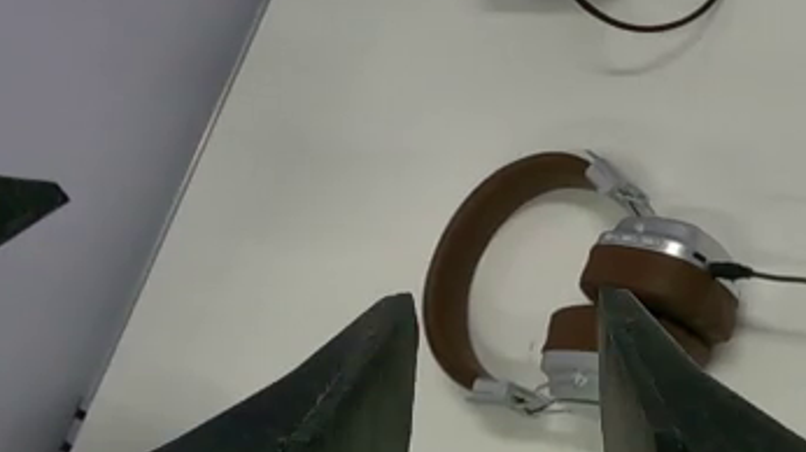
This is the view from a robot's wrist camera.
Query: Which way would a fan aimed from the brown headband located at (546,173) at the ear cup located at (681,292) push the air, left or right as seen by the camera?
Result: right
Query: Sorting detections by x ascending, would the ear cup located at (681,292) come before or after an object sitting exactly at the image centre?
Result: after
